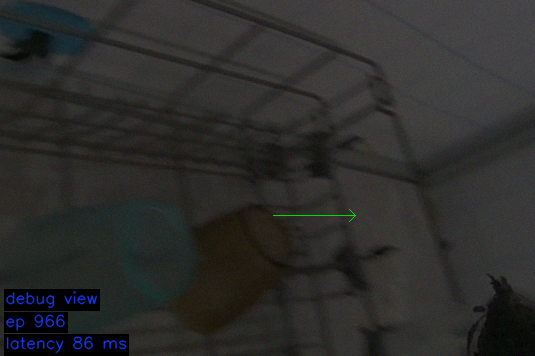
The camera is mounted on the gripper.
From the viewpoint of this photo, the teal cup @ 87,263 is 30.1 centimetres away.
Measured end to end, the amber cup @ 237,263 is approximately 9.8 centimetres.
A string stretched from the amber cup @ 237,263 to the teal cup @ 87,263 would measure 11.4 centimetres.
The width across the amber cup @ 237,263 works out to 6.5 centimetres.
